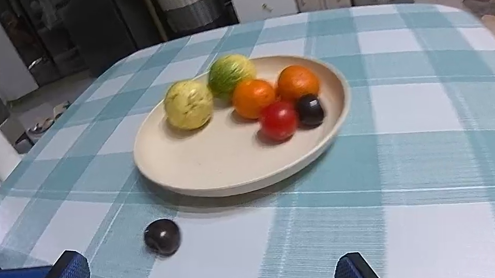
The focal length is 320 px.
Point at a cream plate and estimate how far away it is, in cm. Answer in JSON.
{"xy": [224, 157], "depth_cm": 27.4}
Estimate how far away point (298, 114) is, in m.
0.260
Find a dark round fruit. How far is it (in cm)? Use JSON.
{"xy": [161, 236], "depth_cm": 21.4}
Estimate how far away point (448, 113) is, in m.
0.218
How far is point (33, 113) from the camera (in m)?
2.437
